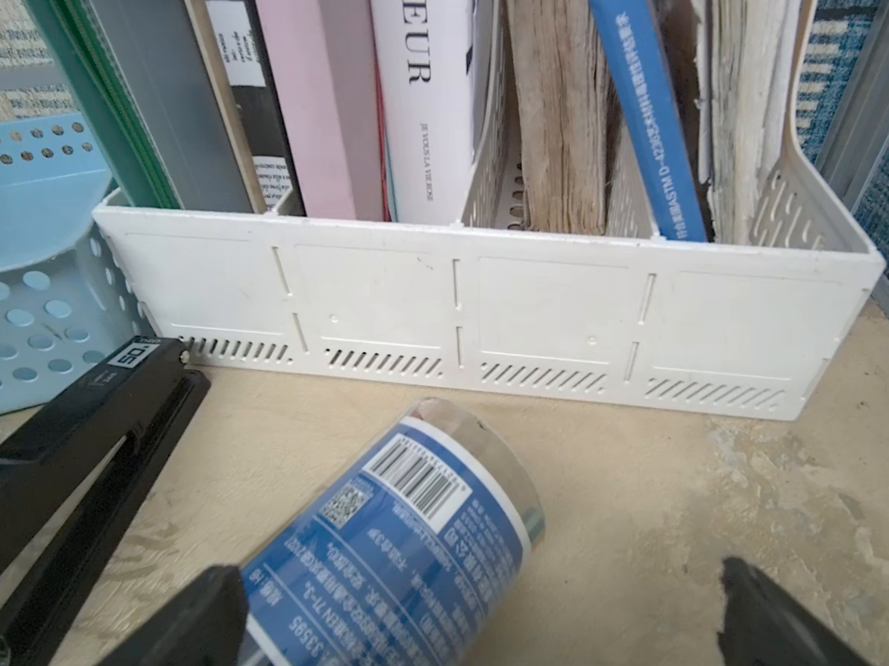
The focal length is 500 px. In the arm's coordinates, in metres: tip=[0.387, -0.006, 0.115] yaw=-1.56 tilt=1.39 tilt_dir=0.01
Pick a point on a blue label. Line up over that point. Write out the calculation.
Blue label: pixel (393, 565)
Going straight down, the gripper lands: below the picture
Offset right in the picture ≈ -0.025 m
Offset up in the picture ≈ 0.024 m
Picture right, in the arm's axes = (cos(yaw), sin(yaw)) = (cos(-1.56), sin(-1.56)) = (0.011, -1.000)
Picture up, in the arm's axes = (-sin(yaw), cos(yaw)) = (1.000, 0.011)
Move = offset right · picture right + offset up · picture up = -0.025 · (0.011, -1.000) + 0.024 · (1.000, 0.011) = (0.024, 0.025) m
Target = tip + move = (0.387, -0.006) + (0.024, 0.025) = (0.411, 0.019) m
Distance to move = √(0.024² + 0.025²) = 0.035 m
Lined up to begin with (within 0.02 m)? 0.035 ≥ 0.02, so no
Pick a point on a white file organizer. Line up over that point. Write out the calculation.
White file organizer: pixel (469, 327)
Going straight down, the gripper lands: below the picture
Offset right in the picture ≈ -0.008 m
Offset up in the picture ≈ 0.138 m
Picture right, in the arm's axes = (cos(yaw), sin(yaw)) = (cos(-1.56), sin(-1.56)) = (0.011, -1.000)
Picture up, in the arm's axes = (-sin(yaw), cos(yaw)) = (1.000, 0.011)
Move = offset right · picture right + offset up · picture up = -0.008 · (0.011, -1.000) + 0.138 · (1.000, 0.011) = (0.138, 0.010) m
Target = tip + move = (0.387, -0.006) + (0.138, 0.010) = (0.525, 0.004) m
Distance to move = √(0.138² + 0.010²) = 0.138 m
Lined up to begin with (within 0.02 m)? 0.138 ≥ 0.02, so no
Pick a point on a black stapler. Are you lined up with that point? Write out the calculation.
Black stapler: pixel (6, 512)
Going straight down, the gripper lands: below the picture
Offset right in the picture ≈ -0.155 m
Offset up in the picture ≈ 0.048 m
Picture right, in the arm's axes = (cos(yaw), sin(yaw)) = (cos(-1.56), sin(-1.56)) = (0.011, -1.000)
Picture up, in the arm's axes = (-sin(yaw), cos(yaw)) = (1.000, 0.011)
Move = offset right · picture right + offset up · picture up = -0.155 · (0.011, -1.000) + 0.048 · (1.000, 0.011) = (0.046, 0.156) m
Target = tip + move = (0.387, -0.006) + (0.046, 0.156) = (0.433, 0.150) m
Distance to move = √(0.046² + 0.156²) = 0.163 m
Lined up (within 0.02 m)? 0.163 ≥ 0.02, so no
